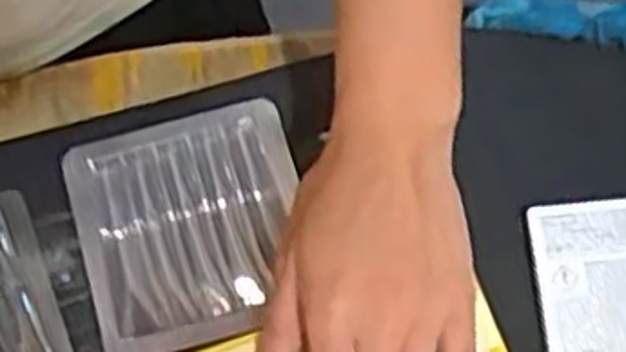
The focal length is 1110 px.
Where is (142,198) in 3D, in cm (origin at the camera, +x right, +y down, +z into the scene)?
(-8.0, 1.1, 51.7)

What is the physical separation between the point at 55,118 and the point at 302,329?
18.3 centimetres

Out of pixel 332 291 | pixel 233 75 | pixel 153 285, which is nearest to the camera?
pixel 332 291

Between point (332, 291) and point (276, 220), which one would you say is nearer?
point (332, 291)

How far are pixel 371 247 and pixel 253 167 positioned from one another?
0.096 metres

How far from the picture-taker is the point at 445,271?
0.462 metres

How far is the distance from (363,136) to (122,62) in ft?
0.536

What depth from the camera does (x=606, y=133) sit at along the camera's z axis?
0.534m

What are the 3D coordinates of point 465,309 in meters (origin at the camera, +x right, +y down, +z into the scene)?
(0.064, 0.056, 0.466)

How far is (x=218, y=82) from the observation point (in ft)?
1.844

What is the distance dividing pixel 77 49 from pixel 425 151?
212mm

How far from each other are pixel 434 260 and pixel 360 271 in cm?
3.7

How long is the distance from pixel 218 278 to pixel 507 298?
5.34 inches

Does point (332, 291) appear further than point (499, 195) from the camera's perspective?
No

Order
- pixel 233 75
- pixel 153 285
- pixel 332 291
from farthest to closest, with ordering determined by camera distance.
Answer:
pixel 233 75 > pixel 153 285 > pixel 332 291

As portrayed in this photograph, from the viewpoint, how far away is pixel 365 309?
17.43 inches

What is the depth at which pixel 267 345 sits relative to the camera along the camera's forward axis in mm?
464

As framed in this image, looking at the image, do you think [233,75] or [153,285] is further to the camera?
[233,75]

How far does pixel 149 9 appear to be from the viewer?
595 millimetres

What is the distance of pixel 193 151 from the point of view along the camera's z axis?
0.523 m

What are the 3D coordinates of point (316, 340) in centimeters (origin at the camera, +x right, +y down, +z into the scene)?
(0.1, 6.6, 44.2)

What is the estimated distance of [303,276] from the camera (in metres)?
0.450

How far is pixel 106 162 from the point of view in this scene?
520 mm
